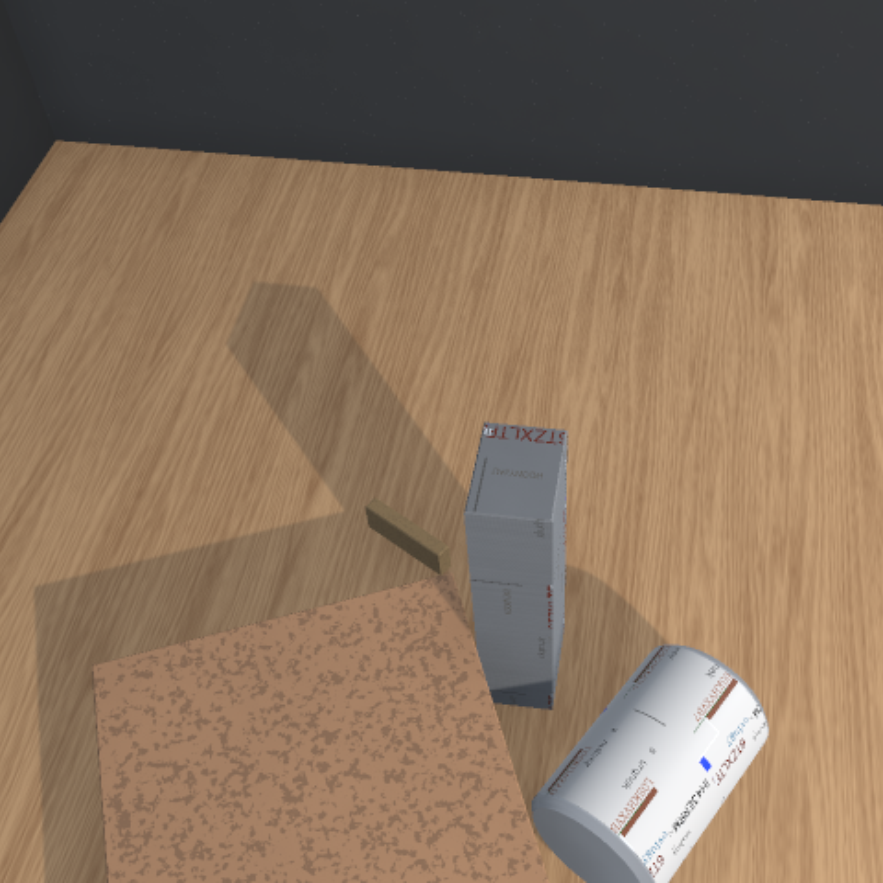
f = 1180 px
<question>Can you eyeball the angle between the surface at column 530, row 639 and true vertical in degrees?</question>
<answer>0°</answer>
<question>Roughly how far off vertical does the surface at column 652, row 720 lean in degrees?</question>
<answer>79°</answer>
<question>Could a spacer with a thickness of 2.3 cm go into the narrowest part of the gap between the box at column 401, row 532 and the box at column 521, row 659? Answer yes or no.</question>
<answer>yes</answer>
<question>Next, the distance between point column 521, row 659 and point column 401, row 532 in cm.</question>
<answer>13.2 cm</answer>
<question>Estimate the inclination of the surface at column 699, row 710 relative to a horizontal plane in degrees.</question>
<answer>14°</answer>
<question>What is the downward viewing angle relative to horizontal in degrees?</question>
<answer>49°</answer>
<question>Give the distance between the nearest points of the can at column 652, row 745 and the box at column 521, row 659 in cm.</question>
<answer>3.4 cm</answer>
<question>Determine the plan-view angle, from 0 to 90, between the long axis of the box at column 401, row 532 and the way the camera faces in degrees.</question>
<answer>44°</answer>
